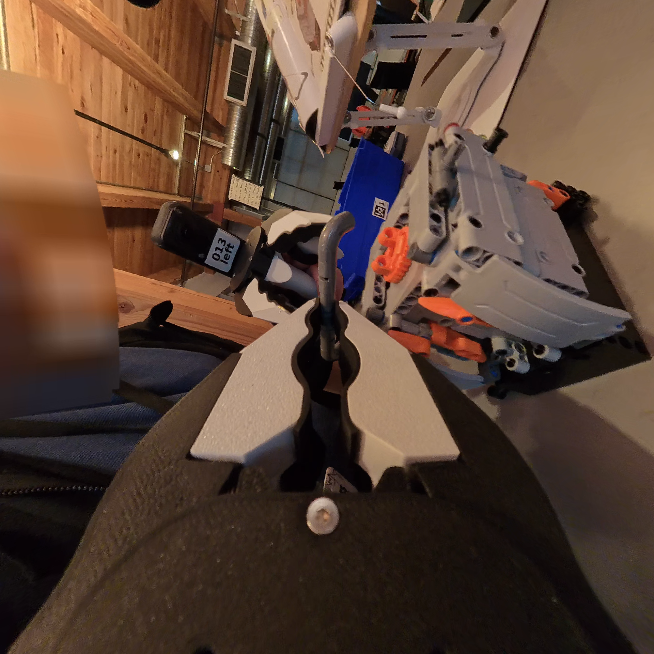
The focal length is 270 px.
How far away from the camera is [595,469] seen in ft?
0.40

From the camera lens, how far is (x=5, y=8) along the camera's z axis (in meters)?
1.81

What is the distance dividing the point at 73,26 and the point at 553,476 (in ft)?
12.18

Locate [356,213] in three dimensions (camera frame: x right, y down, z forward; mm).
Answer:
(55, -215, 520)

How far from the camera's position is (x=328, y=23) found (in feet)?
0.84

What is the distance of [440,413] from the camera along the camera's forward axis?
0.07m

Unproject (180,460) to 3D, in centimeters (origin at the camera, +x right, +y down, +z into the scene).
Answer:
(-3.3, 3.0, 6.2)

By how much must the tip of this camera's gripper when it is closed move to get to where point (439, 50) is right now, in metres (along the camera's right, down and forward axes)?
(0.226, -0.538, 0.397)

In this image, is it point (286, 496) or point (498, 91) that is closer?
point (286, 496)

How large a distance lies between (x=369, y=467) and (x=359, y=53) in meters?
0.36

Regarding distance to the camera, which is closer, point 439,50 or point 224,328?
point 439,50

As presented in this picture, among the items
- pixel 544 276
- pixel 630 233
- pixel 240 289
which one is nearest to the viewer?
pixel 544 276

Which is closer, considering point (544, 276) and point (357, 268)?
point (544, 276)

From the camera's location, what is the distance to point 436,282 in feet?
0.36

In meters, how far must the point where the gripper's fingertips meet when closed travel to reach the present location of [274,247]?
0.13

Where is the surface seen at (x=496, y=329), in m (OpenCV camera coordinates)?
(0.086, 0.001, 0.140)

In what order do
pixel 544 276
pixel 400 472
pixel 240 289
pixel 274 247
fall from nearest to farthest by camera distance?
pixel 400 472
pixel 544 276
pixel 274 247
pixel 240 289

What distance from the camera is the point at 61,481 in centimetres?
22.1

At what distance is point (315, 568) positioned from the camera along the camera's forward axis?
1.71 inches

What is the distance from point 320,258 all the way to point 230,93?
5221 mm

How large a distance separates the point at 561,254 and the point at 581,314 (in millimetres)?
32

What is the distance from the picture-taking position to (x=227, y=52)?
13.891 ft

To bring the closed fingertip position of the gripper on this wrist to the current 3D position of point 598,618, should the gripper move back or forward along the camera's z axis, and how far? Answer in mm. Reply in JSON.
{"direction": "back", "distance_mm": 111}

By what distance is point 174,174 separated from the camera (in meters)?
4.22

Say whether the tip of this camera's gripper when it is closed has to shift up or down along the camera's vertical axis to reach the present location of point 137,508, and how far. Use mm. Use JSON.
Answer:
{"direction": "down", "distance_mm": 50}

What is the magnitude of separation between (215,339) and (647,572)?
45.0 cm

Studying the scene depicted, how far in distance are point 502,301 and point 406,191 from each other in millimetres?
80
